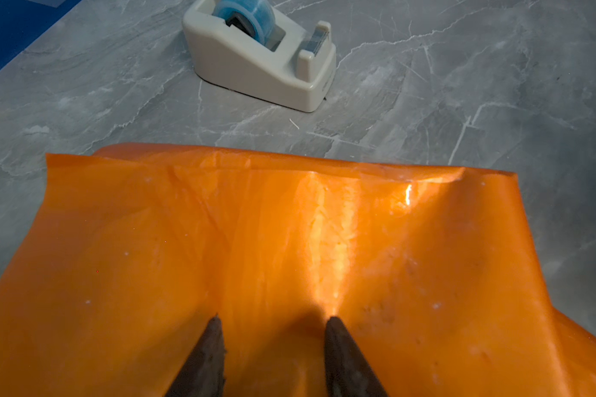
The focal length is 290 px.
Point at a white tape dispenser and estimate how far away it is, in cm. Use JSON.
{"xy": [255, 52], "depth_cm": 21.1}
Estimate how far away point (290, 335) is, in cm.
10.0
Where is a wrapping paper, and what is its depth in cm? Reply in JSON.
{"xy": [174, 235], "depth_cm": 11.4}
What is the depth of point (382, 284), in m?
0.105
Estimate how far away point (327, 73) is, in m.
0.221
